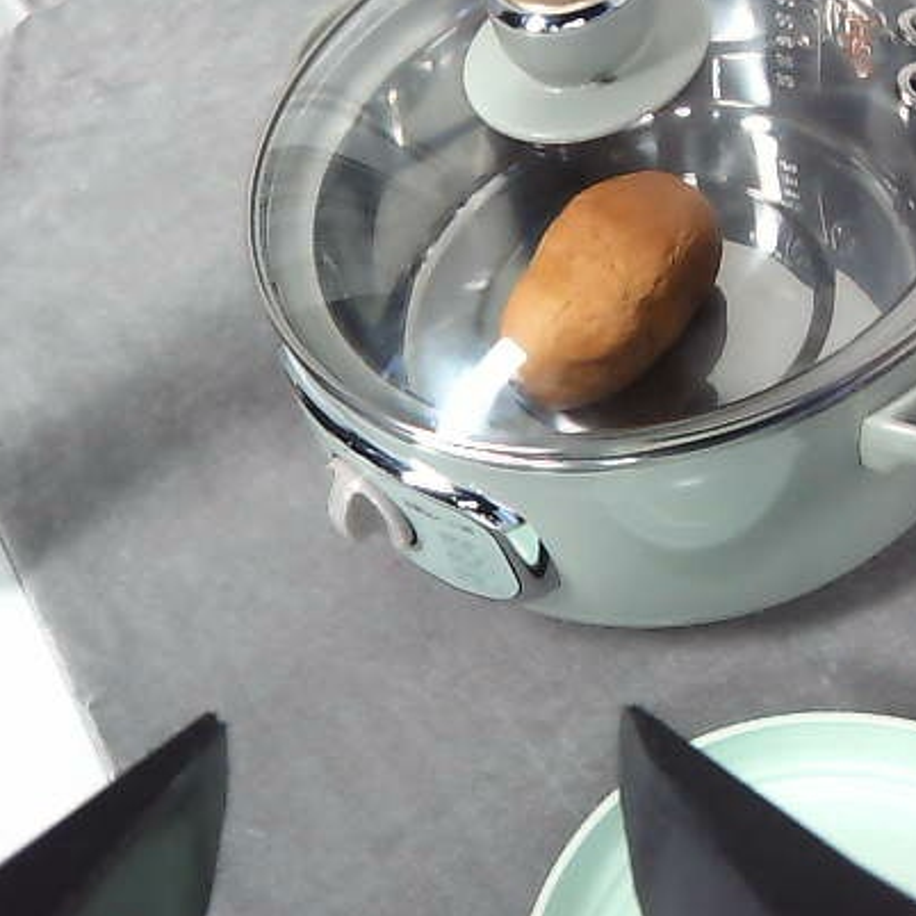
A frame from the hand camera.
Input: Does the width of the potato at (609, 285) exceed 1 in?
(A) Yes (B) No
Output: (A)
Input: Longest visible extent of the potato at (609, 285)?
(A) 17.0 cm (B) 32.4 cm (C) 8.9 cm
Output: (C)
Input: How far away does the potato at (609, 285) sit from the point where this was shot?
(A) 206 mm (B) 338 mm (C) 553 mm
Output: (B)
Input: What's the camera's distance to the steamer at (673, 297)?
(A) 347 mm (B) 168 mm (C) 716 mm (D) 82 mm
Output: (A)
